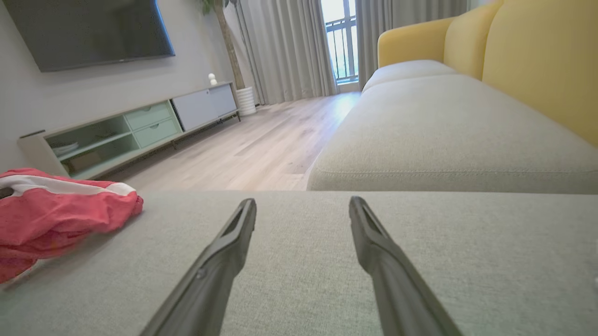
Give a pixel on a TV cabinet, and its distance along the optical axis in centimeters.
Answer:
(140, 126), 188.8 centimeters

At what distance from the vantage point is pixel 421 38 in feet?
6.90

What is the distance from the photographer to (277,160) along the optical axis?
155.0 centimetres

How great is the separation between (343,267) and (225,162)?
166.3cm

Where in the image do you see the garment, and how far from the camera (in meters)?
(60, 214), 0.300 meters

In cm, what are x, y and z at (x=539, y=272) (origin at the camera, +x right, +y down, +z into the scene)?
(18.7, 6.7, 16.9)

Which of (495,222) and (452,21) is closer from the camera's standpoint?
(495,222)

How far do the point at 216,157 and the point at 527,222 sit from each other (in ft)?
6.21

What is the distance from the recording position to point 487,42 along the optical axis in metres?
1.07

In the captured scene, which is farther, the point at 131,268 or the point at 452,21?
the point at 452,21

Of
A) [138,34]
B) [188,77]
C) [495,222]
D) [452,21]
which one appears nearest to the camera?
[495,222]

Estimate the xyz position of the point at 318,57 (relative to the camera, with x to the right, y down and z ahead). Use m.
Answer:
(0.280, -1.883, 3.320)

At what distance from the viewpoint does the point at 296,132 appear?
206.9 centimetres

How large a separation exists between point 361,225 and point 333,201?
0.805ft

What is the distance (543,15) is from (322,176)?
80.7 centimetres

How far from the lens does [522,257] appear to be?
185mm

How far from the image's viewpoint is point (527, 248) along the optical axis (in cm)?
19.3

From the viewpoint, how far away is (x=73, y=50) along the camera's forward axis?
1.62 meters

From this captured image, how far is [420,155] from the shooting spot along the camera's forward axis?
45.4 cm
